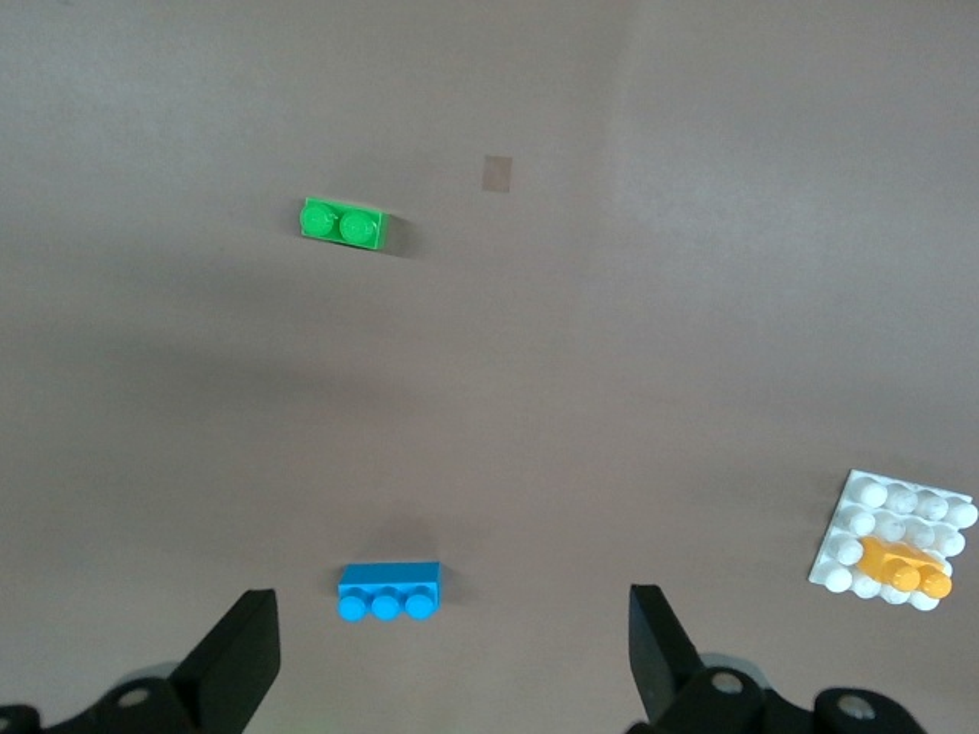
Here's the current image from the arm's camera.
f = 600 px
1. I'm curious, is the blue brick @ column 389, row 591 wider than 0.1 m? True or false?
False.
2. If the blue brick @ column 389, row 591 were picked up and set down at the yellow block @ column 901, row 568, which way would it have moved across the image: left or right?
Right.
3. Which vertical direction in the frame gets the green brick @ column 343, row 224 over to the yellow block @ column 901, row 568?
Down.
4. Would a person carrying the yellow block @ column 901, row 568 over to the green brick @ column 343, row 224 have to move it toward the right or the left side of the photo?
Left.
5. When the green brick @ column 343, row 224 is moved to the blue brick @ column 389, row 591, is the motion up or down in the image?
Down.
